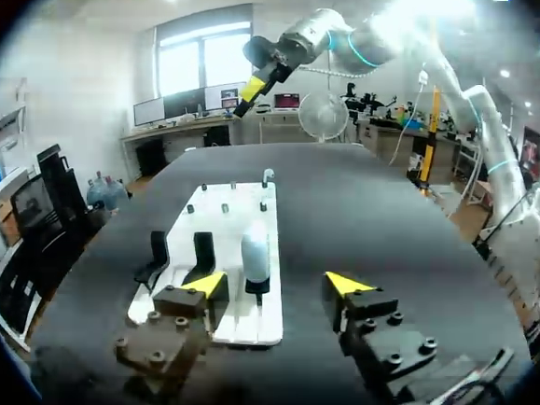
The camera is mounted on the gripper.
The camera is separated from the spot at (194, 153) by 66.3 centimetres.
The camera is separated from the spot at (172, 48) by 207.8 centimetres.
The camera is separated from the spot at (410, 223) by 25.5 centimetres.
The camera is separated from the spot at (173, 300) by 6.7 centimetres.
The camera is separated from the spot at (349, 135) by 193.1 centimetres.
